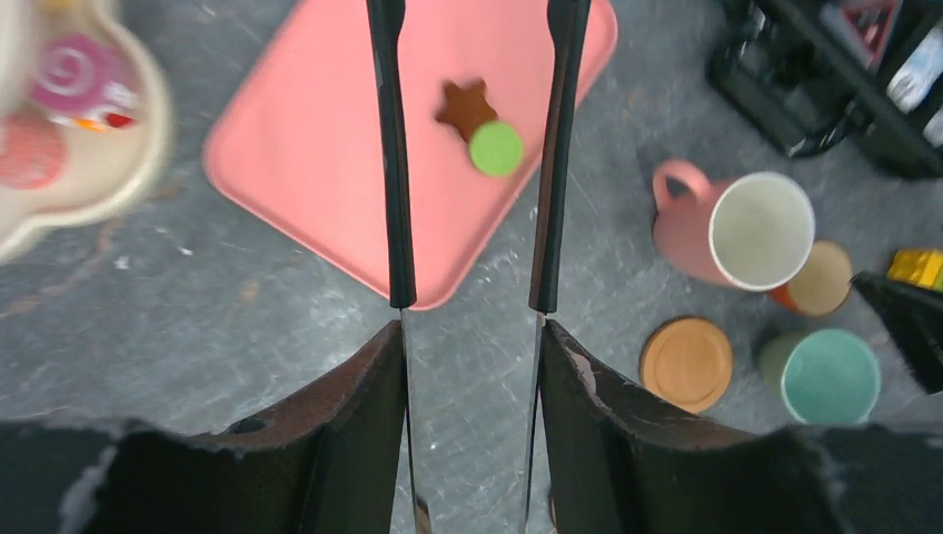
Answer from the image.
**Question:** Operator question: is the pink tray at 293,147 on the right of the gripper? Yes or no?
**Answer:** no

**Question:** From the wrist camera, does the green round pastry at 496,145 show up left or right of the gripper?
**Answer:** Right!

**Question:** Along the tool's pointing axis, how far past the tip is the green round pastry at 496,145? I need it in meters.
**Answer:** About 0.247 meters, forward only.

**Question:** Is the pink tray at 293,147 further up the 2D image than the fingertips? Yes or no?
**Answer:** Yes.

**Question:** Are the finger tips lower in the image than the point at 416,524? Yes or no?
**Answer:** No.

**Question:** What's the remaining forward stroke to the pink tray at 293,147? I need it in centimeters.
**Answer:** Estimated 23.5 centimeters.

